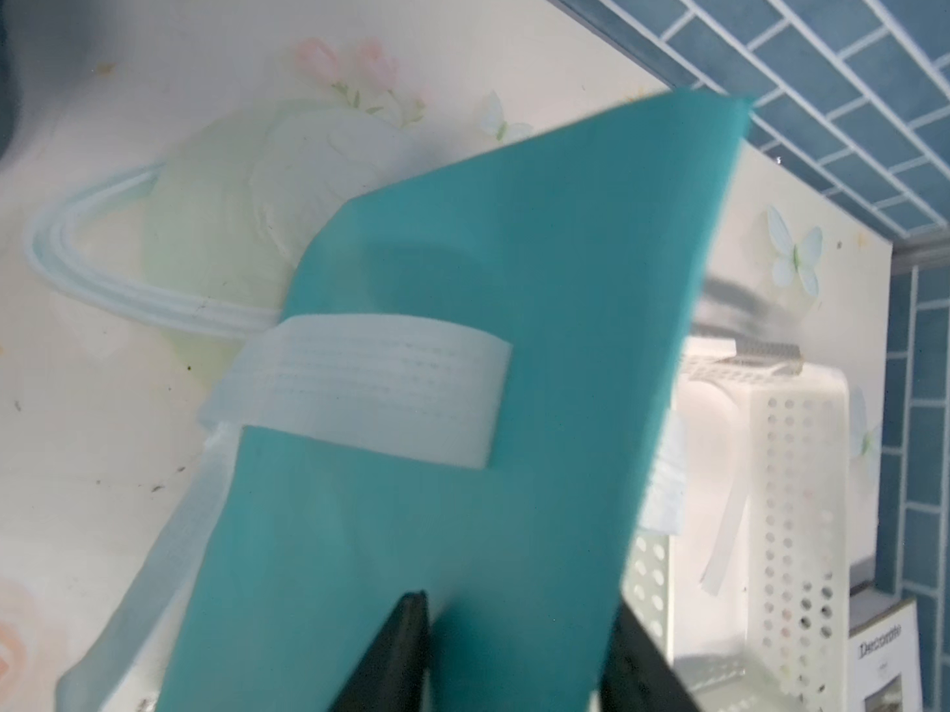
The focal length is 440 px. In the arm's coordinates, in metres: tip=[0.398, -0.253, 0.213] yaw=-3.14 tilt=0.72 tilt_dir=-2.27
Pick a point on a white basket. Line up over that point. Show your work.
White basket: pixel (794, 407)
Spot straight below the gripper: (351, 456)
Offset right in the image ≈ 0.366 m
Offset up in the image ≈ 0.018 m
Image right, in the arm's axes = (cos(yaw), sin(yaw)) = (cos(-3.14), sin(-3.14)) = (-1.000, -0.002)
Image up, in the arm's axes = (-sin(yaw), cos(yaw)) = (0.002, -1.000)
Move = offset right × image right + offset up × image up = 0.366 × (-1.000, -0.002) + 0.018 × (0.002, -1.000) = (-0.366, -0.019) m
New position = tip + move = (0.398, -0.253) + (-0.366, -0.019) = (0.032, -0.272) m
Distance to move = √((-0.366)² + (-0.019)²) = 0.366 m
Already lined up (within 0.02 m)? 0.366 ≥ 0.02, so no
